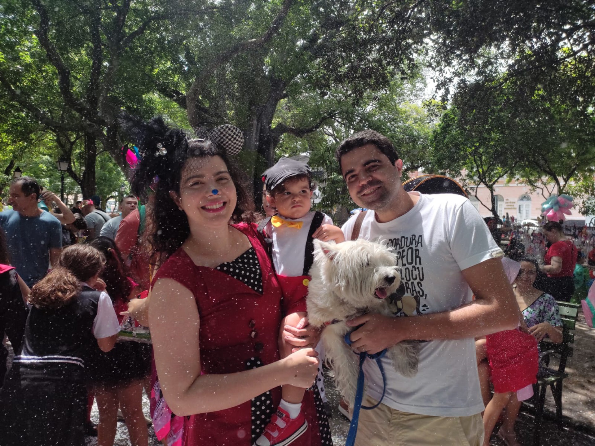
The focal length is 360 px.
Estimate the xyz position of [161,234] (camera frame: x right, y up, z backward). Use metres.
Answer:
(-0.66, -0.06, -1.76)

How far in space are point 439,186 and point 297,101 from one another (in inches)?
361

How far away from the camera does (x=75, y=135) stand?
15500 mm

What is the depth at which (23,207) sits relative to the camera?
4.88 m

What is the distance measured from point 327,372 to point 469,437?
12.9 ft

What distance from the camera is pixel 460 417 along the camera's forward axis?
5.54 feet

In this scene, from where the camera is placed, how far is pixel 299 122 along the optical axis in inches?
508

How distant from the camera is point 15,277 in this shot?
2678 mm

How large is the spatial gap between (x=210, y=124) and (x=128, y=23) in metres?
4.50

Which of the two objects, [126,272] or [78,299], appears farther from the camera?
[126,272]

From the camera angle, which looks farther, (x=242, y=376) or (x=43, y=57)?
(x=43, y=57)

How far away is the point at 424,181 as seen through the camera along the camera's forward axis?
2988mm

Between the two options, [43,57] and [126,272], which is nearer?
[126,272]

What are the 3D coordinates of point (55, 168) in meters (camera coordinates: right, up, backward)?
(-18.72, 4.18, -28.11)

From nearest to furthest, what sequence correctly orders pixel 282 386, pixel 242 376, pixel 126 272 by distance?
1. pixel 242 376
2. pixel 282 386
3. pixel 126 272

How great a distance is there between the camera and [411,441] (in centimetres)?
170

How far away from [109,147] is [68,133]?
28.6 ft

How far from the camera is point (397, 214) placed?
190 centimetres

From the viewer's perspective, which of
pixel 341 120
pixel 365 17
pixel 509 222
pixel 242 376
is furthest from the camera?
pixel 509 222

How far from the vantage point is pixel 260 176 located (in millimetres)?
8906

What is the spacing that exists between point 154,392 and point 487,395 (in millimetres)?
3250

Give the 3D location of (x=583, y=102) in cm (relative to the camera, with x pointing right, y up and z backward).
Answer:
(607, 255, -771)

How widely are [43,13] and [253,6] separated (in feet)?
17.5
